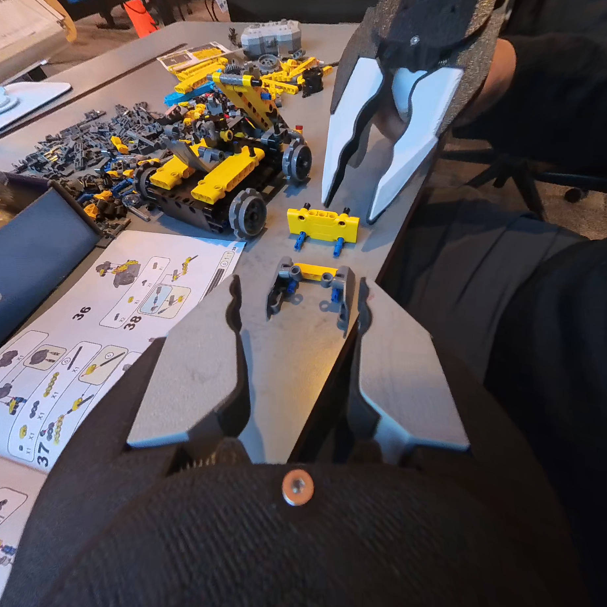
### Is it the dark blue box near (29, 260) or point (191, 417) that's closer to the camera? Answer in a sentence.
Point (191, 417) is nearer the lens.

### Need the closer of point (133, 108) and point (574, 372) to the camera. Tell me briefly.
Point (574, 372), I think.

### I'm wondering how far the dark blue box near (29, 260) is from point (191, 417). Report lengths in meters. A rough figure will do. Answer in a sentence.
It comes to 0.22 meters.

### From this vantage point, how far off is the open instruction booklet near (104, 328), in meters? A rough figure will do. Answer in a sentence.
I'd estimate 0.18 meters.

### How far off is point (70, 166) from whoever took this picture, in meters? A rough figure will do. Tell me briefly.
0.32 meters or so.

